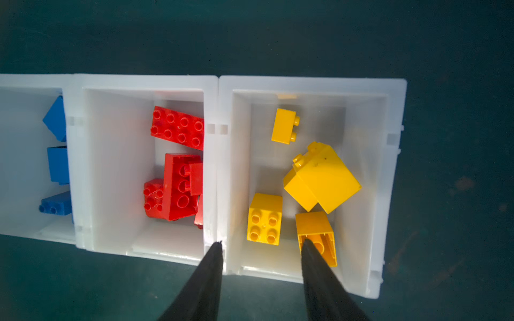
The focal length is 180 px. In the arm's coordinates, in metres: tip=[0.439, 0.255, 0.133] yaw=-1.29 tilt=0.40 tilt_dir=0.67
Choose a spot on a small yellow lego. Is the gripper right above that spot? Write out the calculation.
Small yellow lego: pixel (265, 212)
Spot straight below the gripper: (271, 188)
Error right in the picture: about -0.003 m
Error up in the picture: about -0.011 m
Picture right, in the arm's axes = (cos(yaw), sin(yaw)) = (cos(-1.29), sin(-1.29)) = (0.277, -0.961)
Picture up, in the arm's axes = (-sin(yaw), cos(yaw)) = (0.961, 0.277)
Move = error right * picture right + error up * picture up = -0.003 * (0.277, -0.961) + (-0.011) * (0.961, 0.277) = (-0.011, 0.000) m
Goal = tip + move = (0.439, 0.255) + (-0.011, 0.000) = (0.428, 0.255) m
Length of the move = sqrt((-0.011)^2 + 0.000^2) = 0.011 m
Lined up (within 0.02 m)? 0.011 < 0.02, so yes
